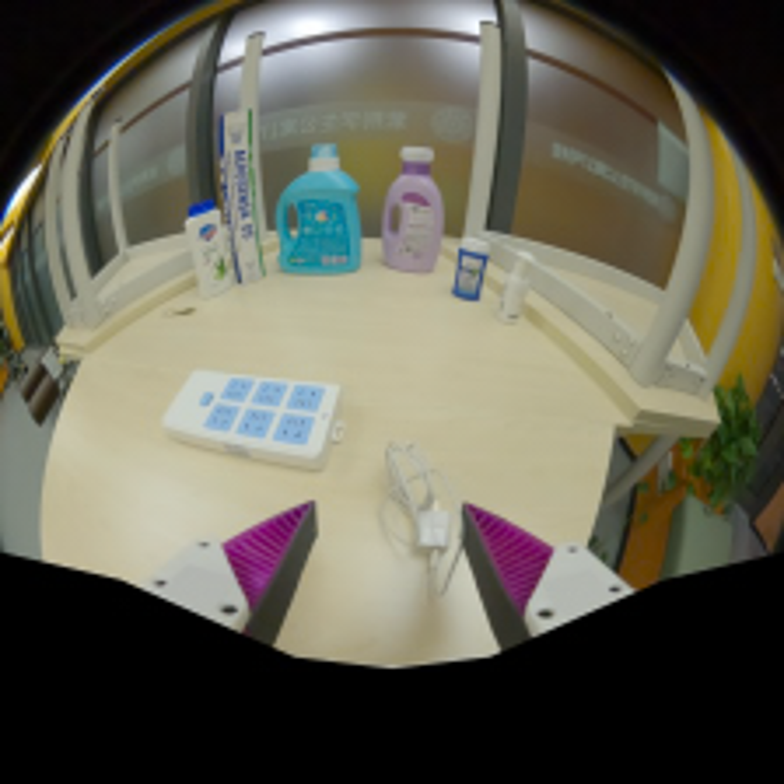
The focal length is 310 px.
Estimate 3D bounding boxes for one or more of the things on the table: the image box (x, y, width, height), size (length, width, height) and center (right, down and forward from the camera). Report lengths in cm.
1. white power strip: [161, 371, 182, 98]; [20.2, 9.3, 3.1]; [-15.3, 2.9, 30.3] cm

